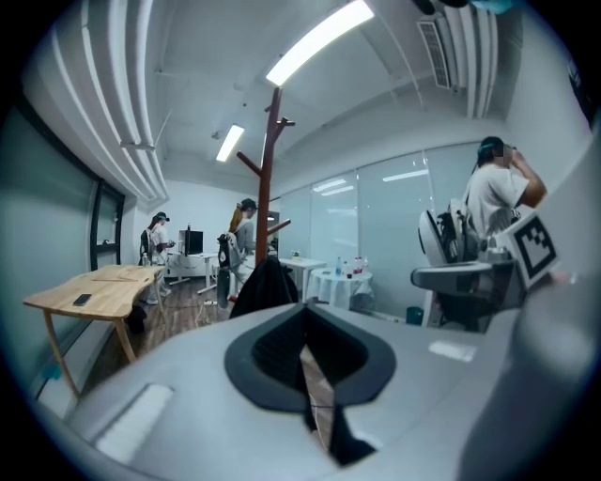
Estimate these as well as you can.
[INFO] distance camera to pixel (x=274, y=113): 0.41 metres
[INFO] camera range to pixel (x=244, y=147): 3.17 metres
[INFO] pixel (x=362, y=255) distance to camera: 2.20 metres
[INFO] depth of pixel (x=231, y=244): 1.51 metres
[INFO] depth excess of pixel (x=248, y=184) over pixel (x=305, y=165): 1.13 metres
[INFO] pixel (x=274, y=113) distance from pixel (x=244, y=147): 3.62 metres
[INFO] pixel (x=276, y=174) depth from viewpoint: 4.24 metres
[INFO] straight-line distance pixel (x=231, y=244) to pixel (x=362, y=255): 1.93 metres
